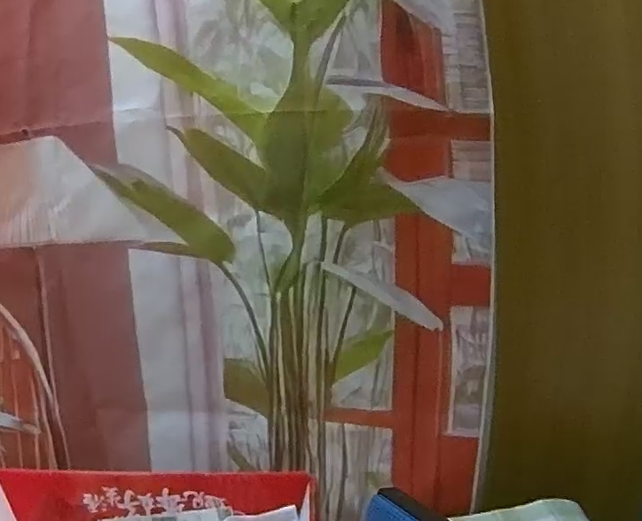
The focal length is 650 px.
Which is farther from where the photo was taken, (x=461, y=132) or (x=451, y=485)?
(x=451, y=485)

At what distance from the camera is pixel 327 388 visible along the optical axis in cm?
71.0

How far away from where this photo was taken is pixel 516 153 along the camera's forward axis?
0.689 metres

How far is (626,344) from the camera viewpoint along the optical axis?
731 millimetres

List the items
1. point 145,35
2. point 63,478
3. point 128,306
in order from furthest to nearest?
point 128,306, point 145,35, point 63,478

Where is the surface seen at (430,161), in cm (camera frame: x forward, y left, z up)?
(66.6, -11.4, 10.0)

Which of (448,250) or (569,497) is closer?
(448,250)

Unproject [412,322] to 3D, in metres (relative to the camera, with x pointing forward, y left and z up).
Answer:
(0.698, -0.098, -0.064)

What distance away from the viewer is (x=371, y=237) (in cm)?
68.1

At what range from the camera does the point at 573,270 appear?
71.4 centimetres

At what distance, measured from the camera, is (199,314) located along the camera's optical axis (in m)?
0.698

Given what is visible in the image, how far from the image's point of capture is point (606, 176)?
69.6cm

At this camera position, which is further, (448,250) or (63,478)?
(448,250)

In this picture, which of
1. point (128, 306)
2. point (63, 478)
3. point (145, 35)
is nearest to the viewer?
point (63, 478)

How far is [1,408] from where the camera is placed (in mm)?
721

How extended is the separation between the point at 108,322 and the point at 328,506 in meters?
0.328

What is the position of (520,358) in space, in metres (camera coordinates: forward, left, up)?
(0.726, -0.230, -0.103)

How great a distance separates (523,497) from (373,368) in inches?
10.52

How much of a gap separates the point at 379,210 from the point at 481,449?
296mm

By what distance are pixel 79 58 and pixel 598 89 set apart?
0.561 m

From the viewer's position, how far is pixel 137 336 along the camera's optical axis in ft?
2.307

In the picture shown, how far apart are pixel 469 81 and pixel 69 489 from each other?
55.5 cm

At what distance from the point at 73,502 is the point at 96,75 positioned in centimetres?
43.2
